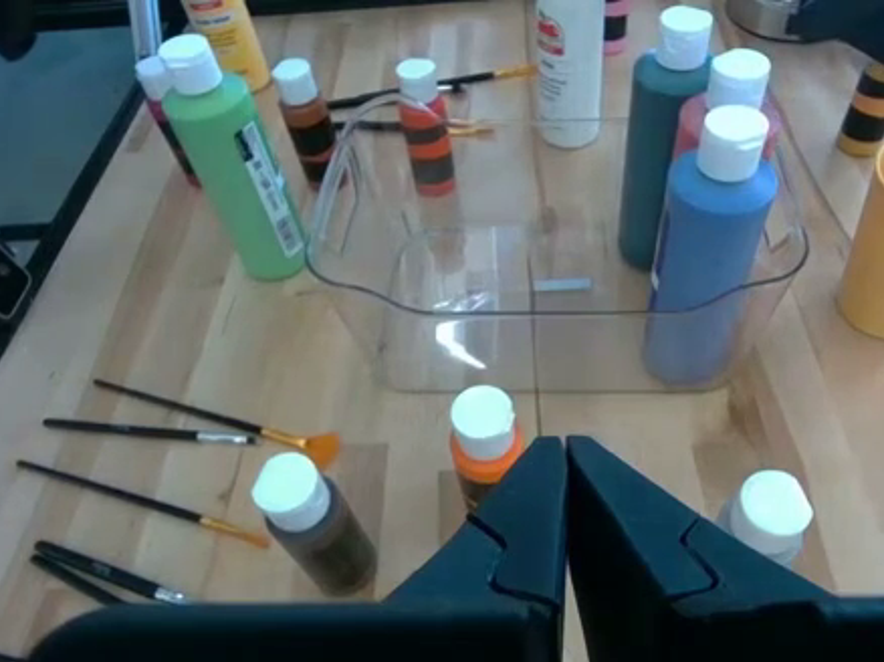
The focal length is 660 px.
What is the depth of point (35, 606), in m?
0.338
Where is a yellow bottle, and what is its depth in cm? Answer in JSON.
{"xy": [241, 59], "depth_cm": 60.1}
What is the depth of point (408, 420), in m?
0.395
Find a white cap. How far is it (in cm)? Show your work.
Pixel: (289, 491)
Endpoints: (265, 466), (319, 520)
Apparent size = √((319 − 265)² + (520 − 466)²) = 76 px
Real size ≈ 3.1 cm
Depth = focal length × real size ÷ apparent size = 660 × 3.1 ÷ 76 = 26.9 cm
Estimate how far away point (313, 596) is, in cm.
33.4
